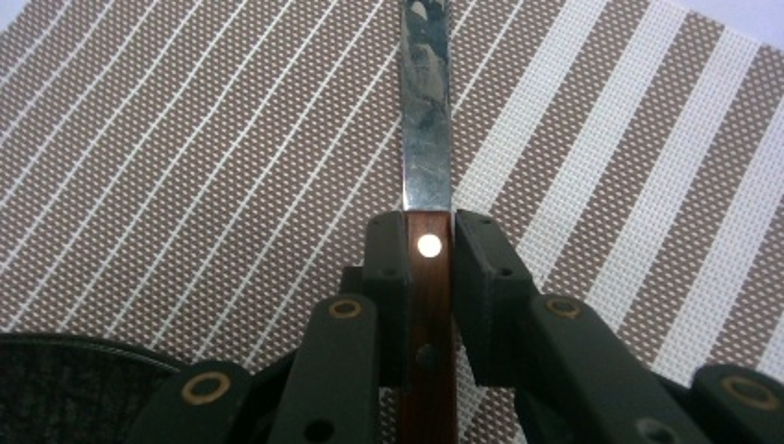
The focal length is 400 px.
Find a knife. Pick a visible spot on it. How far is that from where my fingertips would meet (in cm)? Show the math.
Where the fingertips would meet: pixel (422, 252), depth: about 11.2 cm
Knife: pixel (428, 398), depth: about 8.4 cm
Ahead = object depth - fingertip depth = 8.4 - 11.2 = -2.8 cm
Right of the fingertips: about -0.1 cm
Down from the fingertips: about 2.8 cm
Straight-line distance = sqrt(ahead^2 + right^2 + down^2) = sqrt((-2.8)^2 + (-0.1)^2 + 2.8^2) = 4.0 cm
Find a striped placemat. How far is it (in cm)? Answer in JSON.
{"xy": [200, 115], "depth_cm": 12.2}
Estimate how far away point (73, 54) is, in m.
0.13
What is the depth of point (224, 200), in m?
0.12
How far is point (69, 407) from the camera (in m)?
0.09
